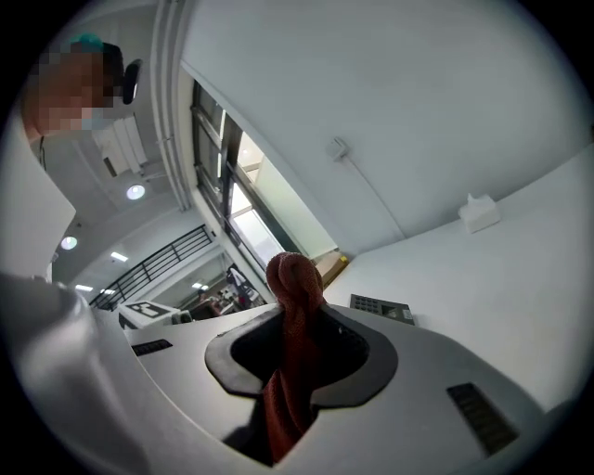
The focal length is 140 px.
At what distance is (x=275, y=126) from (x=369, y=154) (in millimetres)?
583

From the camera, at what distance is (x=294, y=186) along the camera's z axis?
0.833 metres

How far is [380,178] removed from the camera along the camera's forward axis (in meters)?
0.511

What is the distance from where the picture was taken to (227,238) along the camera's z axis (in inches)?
151.39

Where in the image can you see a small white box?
(480, 212)

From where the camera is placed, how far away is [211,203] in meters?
3.742

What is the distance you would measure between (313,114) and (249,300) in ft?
12.756

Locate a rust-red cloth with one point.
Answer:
(294, 296)

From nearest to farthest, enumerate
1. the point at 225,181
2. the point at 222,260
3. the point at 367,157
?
1. the point at 367,157
2. the point at 225,181
3. the point at 222,260

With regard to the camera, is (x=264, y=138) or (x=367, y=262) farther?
(x=264, y=138)

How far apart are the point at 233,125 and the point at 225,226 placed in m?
2.896

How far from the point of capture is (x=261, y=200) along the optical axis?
5.942 ft

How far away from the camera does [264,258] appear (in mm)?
3195

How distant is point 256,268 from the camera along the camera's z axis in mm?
3620

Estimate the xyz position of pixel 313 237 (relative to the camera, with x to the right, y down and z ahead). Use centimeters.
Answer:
(13.1, 1.5, 154.3)

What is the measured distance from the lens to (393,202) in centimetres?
52.2

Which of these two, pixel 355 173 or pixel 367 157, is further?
pixel 355 173

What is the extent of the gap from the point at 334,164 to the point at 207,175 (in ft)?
12.519

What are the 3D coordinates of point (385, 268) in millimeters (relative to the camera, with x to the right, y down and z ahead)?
(306, 116, 460)
